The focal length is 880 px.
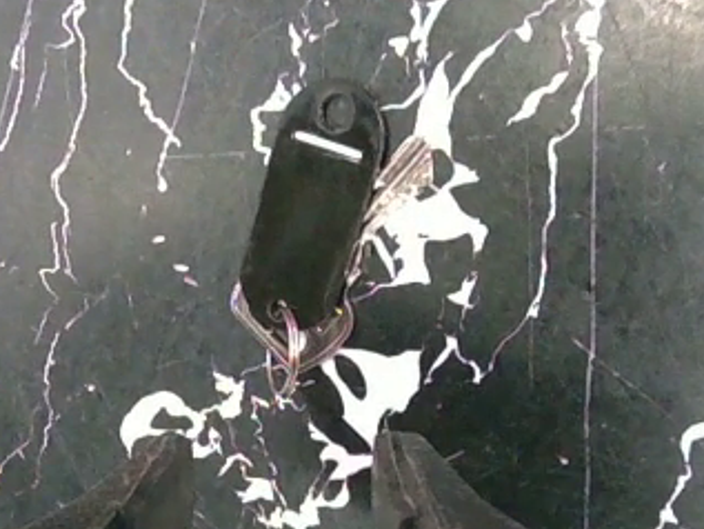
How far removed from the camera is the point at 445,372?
0.167m

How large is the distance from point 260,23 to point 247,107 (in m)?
0.016

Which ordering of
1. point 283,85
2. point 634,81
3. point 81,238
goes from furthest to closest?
point 81,238, point 283,85, point 634,81

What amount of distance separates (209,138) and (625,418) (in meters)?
0.097

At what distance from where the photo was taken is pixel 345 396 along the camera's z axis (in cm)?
17.6

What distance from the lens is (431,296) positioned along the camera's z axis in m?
0.166

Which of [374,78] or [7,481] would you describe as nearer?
[374,78]

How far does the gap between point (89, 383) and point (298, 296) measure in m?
0.060

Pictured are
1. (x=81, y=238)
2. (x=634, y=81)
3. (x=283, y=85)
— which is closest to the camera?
(x=634, y=81)

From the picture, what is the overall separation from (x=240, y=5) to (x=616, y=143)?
7.5cm

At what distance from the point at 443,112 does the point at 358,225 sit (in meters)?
0.026

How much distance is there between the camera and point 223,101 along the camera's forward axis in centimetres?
17.6

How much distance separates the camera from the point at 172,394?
0.190 meters

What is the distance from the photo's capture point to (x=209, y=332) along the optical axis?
0.185 meters

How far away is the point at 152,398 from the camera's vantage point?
192mm

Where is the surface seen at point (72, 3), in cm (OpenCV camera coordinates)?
(-5.8, -5.4, 18.5)

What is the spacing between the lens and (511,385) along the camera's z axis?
0.536 feet

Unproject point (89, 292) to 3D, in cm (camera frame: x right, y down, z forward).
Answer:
(-5.9, 0.6, 19.4)

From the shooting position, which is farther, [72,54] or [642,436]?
[72,54]

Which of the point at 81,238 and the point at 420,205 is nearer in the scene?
the point at 420,205

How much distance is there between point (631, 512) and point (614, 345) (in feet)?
0.104

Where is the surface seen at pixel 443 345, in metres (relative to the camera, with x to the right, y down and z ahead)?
(0.017, 0.016, 0.167)

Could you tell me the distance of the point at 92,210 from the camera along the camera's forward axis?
0.191 m
